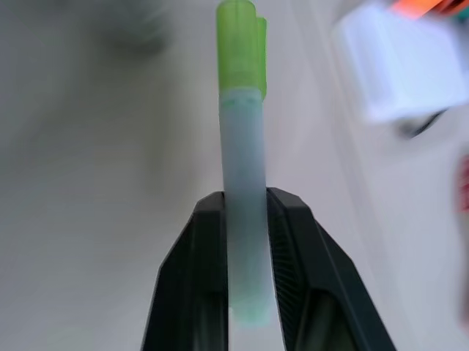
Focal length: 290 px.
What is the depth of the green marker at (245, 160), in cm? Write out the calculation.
True size ~ 1.4 cm
Edges: (222, 162), (264, 160)
Apparent size = sqrt((264 - 222)**2 + (162 - 160)**2) = 42 px
Depth = focal length * true size / apparent size = 290 * 1.4 / 42 = 9.7 cm
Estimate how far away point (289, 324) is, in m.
0.070
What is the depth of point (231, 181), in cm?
9.2
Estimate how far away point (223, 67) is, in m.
0.093
